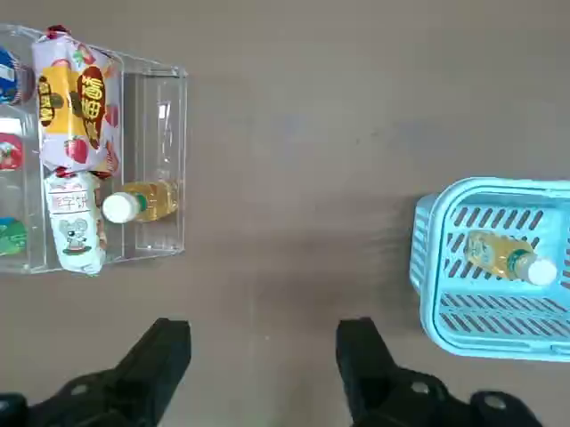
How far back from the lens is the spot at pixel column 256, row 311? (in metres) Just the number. 0.638
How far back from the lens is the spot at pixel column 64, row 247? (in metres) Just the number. 0.457
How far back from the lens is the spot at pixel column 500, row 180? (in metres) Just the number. 0.421
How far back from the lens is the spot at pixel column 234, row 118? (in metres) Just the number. 0.592
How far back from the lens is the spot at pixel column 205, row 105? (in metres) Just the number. 0.590
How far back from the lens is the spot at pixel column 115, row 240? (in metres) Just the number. 0.535
